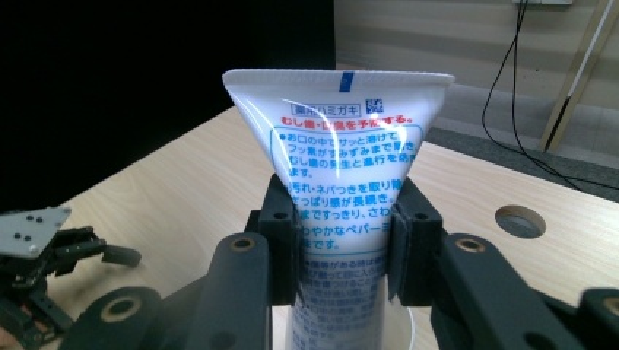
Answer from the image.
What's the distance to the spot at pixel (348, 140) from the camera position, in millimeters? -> 82 mm.
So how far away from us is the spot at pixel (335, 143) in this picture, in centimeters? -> 8.2 cm.
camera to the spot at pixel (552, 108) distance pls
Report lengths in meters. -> 1.240 m.
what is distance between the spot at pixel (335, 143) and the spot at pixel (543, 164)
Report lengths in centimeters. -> 157.7 cm.
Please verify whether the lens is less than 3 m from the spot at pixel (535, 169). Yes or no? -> Yes.
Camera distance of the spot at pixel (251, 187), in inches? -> 18.6 in.
